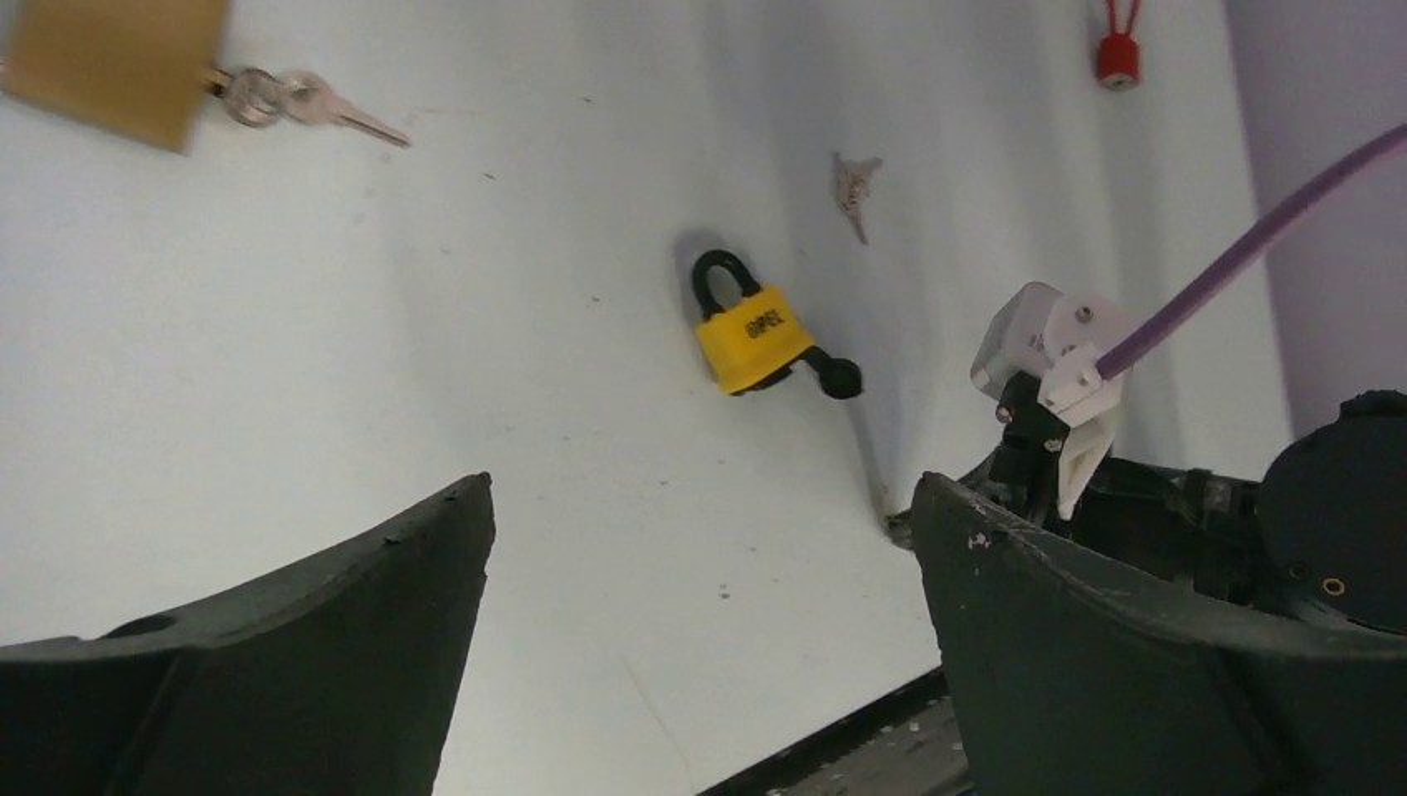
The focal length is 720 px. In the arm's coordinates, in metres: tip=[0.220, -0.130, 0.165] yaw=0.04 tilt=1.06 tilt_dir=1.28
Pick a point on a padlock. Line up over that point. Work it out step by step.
Padlock: at (754, 339)
Spot straight below the gripper: (504, 481)
Gap right in the picture ≈ 0.104 m
Gap up in the picture ≈ 0.062 m
Picture right, in the arm's axes = (cos(yaw), sin(yaw)) = (cos(0.04), sin(0.04)) = (0.999, 0.040)
Picture up, in the arm's axes = (-sin(yaw), cos(yaw)) = (-0.040, 0.999)
Move = gap right × picture right + gap up × picture up = 0.104 × (0.999, 0.040) + 0.062 × (-0.040, 0.999) = (0.101, 0.066) m
Goal = tip + move = (0.220, -0.130) + (0.101, 0.066) = (0.321, -0.064) m
Distance to move = √(0.101² + 0.066²) = 0.121 m
Lined up already (within 0.02 m)? 0.121 ≥ 0.02, so no
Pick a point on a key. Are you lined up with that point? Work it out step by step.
Key: at (314, 106)
Spot straight below the gripper: (504, 481)
Gap right in the picture ≈ -0.074 m
Gap up in the picture ≈ 0.136 m
Picture right, in the arm's axes = (cos(yaw), sin(yaw)) = (cos(0.04), sin(0.04)) = (0.999, 0.040)
Picture up, in the arm's axes = (-sin(yaw), cos(yaw)) = (-0.040, 0.999)
Move = gap right × picture right + gap up × picture up = -0.074 × (0.999, 0.040) + 0.136 × (-0.040, 0.999) = (-0.079, 0.133) m
Goal = tip + move = (0.220, -0.130) + (-0.079, 0.133) = (0.141, 0.003) m
Distance to move = √((-0.079)² + 0.133²) = 0.155 m
Lined up (within 0.02 m)? 0.155 ≥ 0.02, so no
